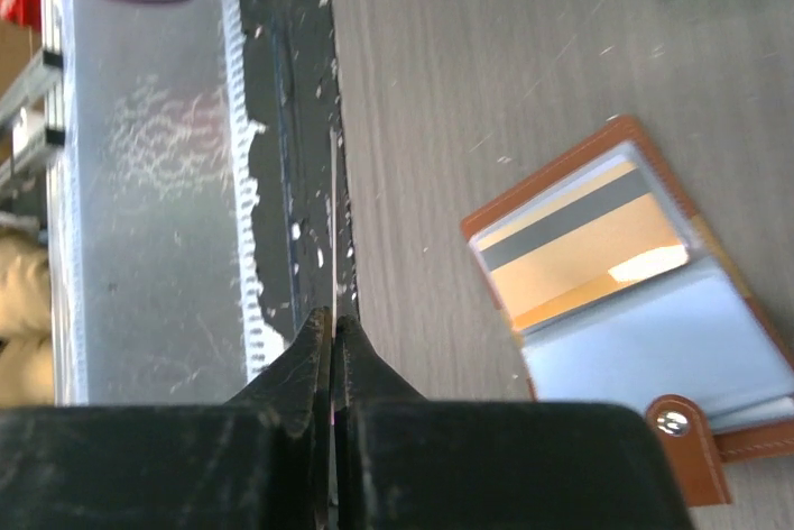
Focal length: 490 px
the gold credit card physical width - 56 mm
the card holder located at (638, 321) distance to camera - 217 mm
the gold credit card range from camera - 235 mm
